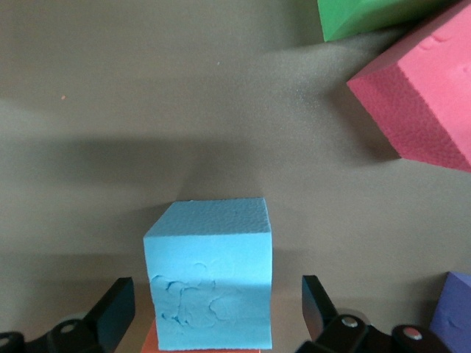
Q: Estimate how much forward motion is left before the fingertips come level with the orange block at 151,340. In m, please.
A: 0.006 metres
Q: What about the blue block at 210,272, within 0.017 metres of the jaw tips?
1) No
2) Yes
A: 1) No
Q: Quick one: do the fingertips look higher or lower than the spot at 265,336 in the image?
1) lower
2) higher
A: 2) higher
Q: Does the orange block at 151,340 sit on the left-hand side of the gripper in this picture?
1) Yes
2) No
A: 1) Yes
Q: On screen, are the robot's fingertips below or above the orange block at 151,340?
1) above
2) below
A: 1) above
